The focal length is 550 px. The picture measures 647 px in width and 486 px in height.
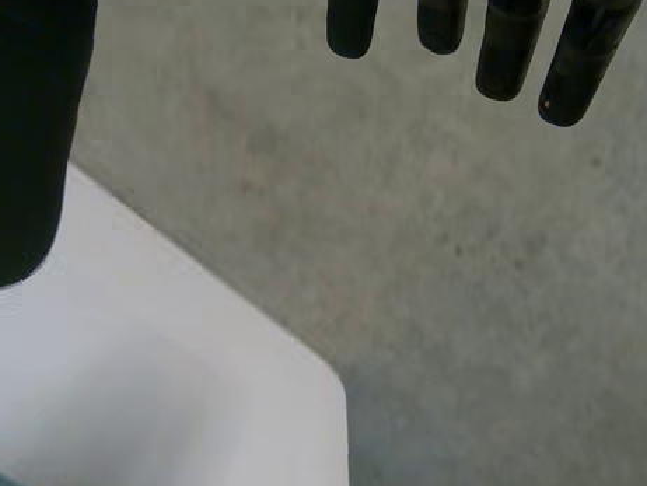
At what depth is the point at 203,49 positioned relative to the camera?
576 millimetres

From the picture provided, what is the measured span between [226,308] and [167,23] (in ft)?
1.004

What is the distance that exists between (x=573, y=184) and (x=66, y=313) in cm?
52.7

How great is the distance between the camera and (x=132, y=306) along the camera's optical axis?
1.669 feet

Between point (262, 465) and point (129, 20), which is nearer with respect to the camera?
point (262, 465)

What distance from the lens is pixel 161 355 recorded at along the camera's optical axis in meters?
0.481

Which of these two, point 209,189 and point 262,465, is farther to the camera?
point 209,189

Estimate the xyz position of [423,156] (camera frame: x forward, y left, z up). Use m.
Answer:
(0.604, -0.110, 0.095)

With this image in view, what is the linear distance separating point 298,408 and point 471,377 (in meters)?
0.249

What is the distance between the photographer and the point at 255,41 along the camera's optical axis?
0.573 meters

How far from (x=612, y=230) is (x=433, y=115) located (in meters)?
0.246

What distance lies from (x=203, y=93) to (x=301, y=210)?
0.165m

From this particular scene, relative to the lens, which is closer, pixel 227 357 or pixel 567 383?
pixel 227 357

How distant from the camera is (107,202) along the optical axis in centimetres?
60.4

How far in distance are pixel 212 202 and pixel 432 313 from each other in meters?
0.289

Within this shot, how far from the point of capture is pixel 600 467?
2.357ft

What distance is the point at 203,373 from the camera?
19.49 inches

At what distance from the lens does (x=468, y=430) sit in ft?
2.327

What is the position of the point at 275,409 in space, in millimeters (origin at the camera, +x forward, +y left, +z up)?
(521, 46, -157)

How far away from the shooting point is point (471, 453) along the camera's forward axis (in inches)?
28.35

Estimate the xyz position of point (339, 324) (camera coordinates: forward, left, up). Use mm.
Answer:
(668, -20, -98)
